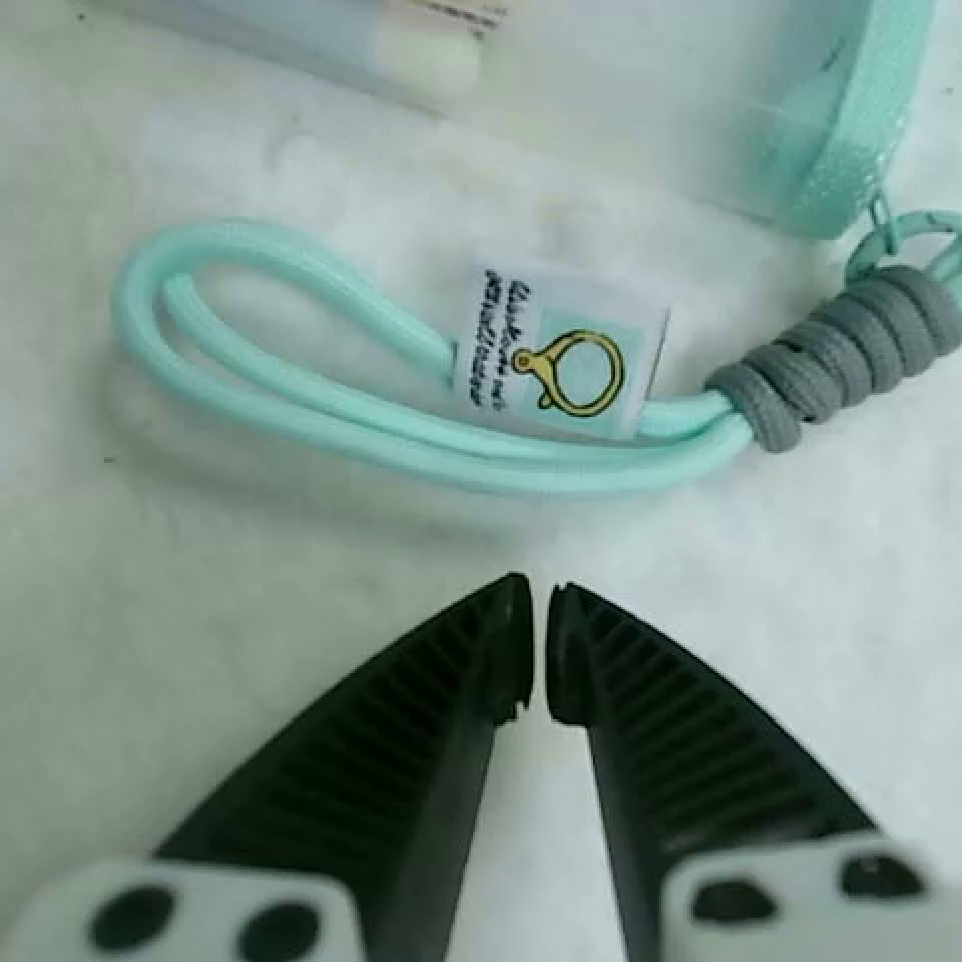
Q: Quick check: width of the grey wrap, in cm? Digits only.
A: 1.7
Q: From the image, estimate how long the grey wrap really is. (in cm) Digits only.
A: 3.6
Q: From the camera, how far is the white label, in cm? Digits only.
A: 14.4
